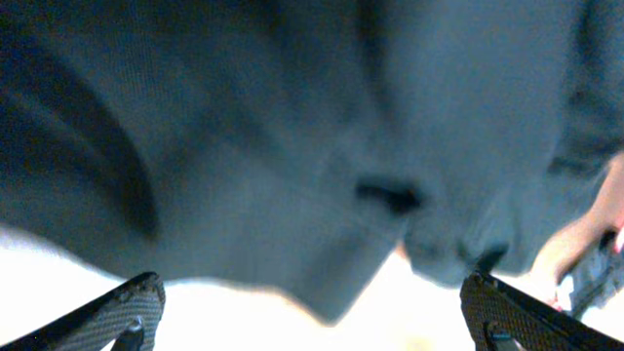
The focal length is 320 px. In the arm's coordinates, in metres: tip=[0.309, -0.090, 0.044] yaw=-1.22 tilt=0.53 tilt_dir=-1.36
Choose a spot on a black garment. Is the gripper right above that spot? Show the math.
Black garment: pixel (244, 140)
Where the gripper would land: (247, 196)
Error right in the picture ~ 0.001 m
Error up in the picture ~ 0.026 m
Picture right, in the arm's axes = (cos(yaw), sin(yaw)) = (cos(-1.22), sin(-1.22)) = (0.344, -0.939)
Picture up, in the arm's axes = (-sin(yaw), cos(yaw)) = (0.939, 0.344)
Move = error right * picture right + error up * picture up = 0.001 * (0.344, -0.939) + 0.026 * (0.939, 0.344) = (0.025, 0.008) m
New position = tip + move = (0.309, -0.090) + (0.025, 0.008) = (0.334, -0.082) m
Length of the move = sqrt(0.025**2 + 0.008**2) = 0.026 m
Lined up (within 0.02 m)? 0.026 >= 0.02, so no
